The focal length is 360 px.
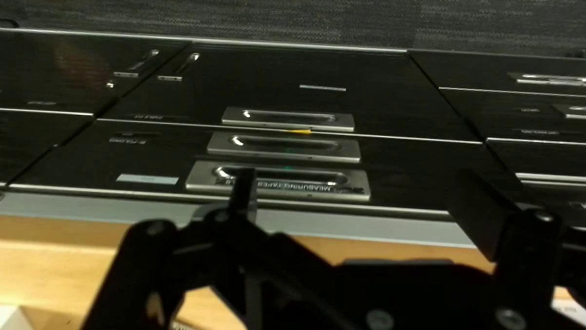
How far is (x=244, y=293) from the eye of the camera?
10.8 cm

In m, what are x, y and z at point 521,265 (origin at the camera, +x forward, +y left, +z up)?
(0.086, -0.055, -0.024)

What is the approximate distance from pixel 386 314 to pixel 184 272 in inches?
2.67

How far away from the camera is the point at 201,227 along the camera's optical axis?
0.115m

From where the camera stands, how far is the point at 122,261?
0.092 metres

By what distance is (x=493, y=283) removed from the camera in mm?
79

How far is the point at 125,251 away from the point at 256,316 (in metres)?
0.040

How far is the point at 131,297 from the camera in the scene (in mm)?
81

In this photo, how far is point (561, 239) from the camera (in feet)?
0.345

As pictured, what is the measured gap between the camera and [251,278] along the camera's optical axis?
9.8 cm

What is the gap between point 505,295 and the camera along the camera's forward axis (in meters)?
0.074

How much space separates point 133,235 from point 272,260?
4.4cm

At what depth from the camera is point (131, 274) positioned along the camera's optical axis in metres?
0.088

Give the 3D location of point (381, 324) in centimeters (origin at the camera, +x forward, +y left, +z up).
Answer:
(6.9, -1.7, -3.1)

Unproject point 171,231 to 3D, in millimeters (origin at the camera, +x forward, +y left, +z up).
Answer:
(108, 37, -20)

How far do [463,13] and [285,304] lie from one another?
1099 mm
